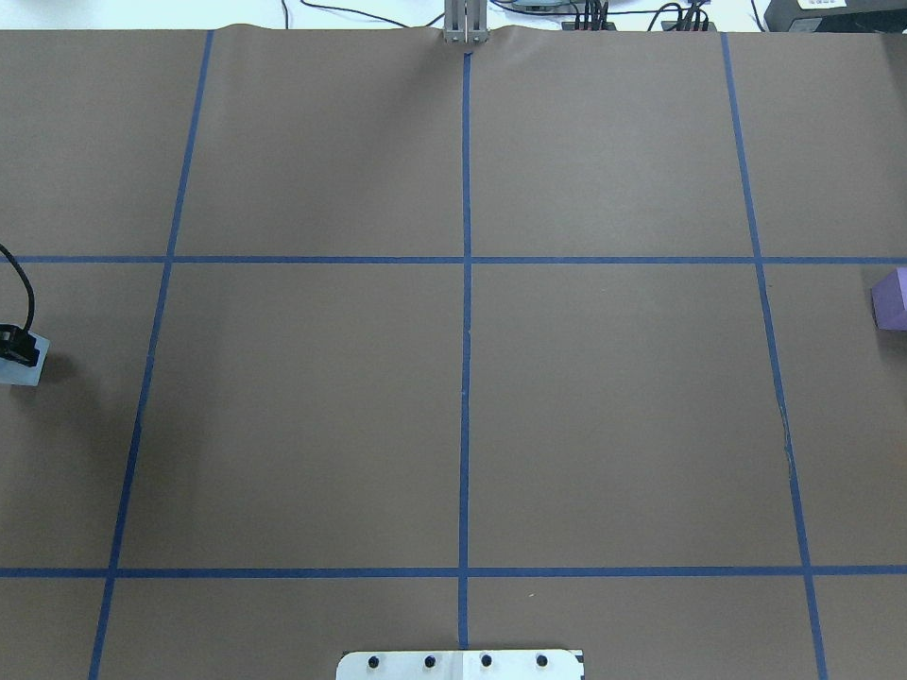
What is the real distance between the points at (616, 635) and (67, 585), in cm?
62.4
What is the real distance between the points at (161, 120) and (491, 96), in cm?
49.6
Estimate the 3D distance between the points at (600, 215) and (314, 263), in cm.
40.6
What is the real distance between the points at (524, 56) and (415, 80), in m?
0.177
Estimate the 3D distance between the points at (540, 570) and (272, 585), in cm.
30.9
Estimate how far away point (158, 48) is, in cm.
102.4
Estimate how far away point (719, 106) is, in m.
0.996
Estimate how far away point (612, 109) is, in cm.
99.1
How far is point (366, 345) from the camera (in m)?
0.854
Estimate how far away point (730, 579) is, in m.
0.761
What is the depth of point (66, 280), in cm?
88.7
